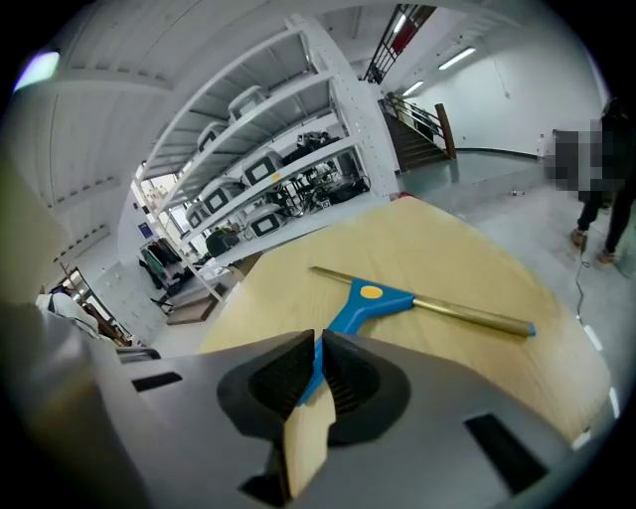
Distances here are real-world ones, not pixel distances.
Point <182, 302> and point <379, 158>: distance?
The vector from point <182, 302> to point <379, 158> has a length of 158.6 inches.

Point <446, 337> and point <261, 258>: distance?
The vector from point <446, 337> to point <261, 258> has a length of 23.9 inches.

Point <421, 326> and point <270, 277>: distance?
The vector from point <421, 326> to point <270, 277> has a length of 15.0 inches.

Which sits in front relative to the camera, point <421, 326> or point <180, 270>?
Between point <421, 326> and point <180, 270>, the one closer to the camera is point <421, 326>.

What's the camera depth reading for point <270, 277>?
Relative to the camera, point <270, 277> sits at a depth of 16.7 inches.

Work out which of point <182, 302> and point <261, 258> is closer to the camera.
Of point <182, 302> and point <261, 258>, the lower depth value goes to point <261, 258>.

